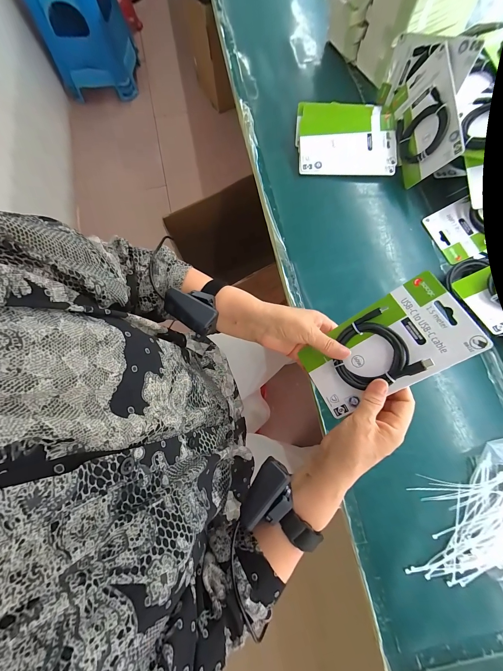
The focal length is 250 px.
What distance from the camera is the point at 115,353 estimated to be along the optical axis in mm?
204

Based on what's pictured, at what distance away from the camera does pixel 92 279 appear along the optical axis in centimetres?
24.1

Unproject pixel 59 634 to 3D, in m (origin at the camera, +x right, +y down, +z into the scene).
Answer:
(-0.098, 0.152, 0.130)

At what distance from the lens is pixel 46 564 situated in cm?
13.1

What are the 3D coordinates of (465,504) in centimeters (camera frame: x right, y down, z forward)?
(29.1, 22.9, 34.5)

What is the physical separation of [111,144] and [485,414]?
232.6 centimetres

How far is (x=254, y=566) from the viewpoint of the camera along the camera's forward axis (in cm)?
26.9

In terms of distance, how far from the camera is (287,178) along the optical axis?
50.3 cm

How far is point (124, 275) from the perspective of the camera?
1.033 ft

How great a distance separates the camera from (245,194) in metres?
0.791

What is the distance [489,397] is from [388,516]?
0.237 metres

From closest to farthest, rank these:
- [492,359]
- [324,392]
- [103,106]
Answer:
1. [324,392]
2. [492,359]
3. [103,106]

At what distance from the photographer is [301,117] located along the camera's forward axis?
522 mm

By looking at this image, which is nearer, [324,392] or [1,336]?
[1,336]

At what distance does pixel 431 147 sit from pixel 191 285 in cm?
47.3

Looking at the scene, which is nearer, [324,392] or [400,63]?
[324,392]

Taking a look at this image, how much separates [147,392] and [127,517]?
8.9 centimetres

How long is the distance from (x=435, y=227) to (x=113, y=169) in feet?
6.978

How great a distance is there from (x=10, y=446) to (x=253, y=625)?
301 millimetres

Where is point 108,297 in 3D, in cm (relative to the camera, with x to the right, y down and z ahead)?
(-15.1, -4.0, 26.8)

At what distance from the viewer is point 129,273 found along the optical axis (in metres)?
0.317

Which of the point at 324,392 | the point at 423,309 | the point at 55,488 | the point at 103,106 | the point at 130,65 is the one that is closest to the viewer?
the point at 55,488

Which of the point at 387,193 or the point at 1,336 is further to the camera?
the point at 387,193
